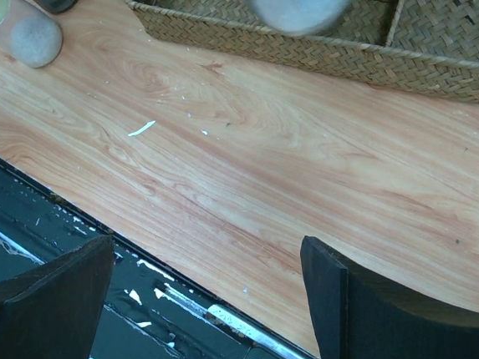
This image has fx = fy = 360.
- Looking at the image, how far left or right of the fingertips is the woven tray at (472, 45)?
A: 23.2 cm to the right
B: 23.2 cm to the left
- A
- Does the TCP fall short of the woven tray at (472, 45) after 30 cm along its heading?
A: Yes
B: No
- B
